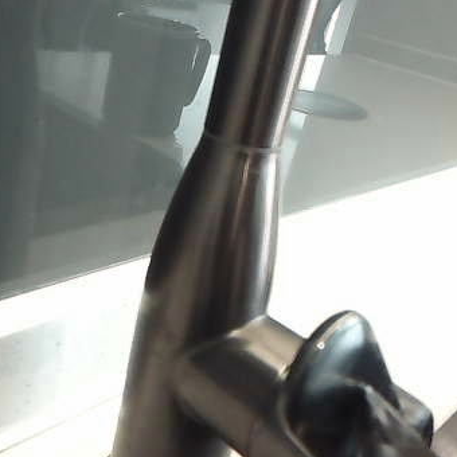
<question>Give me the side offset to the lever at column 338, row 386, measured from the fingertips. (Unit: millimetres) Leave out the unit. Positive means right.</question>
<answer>37</answer>
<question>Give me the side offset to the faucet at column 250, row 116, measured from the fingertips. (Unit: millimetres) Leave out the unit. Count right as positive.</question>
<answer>30</answer>
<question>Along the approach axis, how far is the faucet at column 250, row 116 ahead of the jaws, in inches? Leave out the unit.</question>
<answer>3.6</answer>
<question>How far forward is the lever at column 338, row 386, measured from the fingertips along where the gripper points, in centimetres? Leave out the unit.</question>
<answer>0.9</answer>
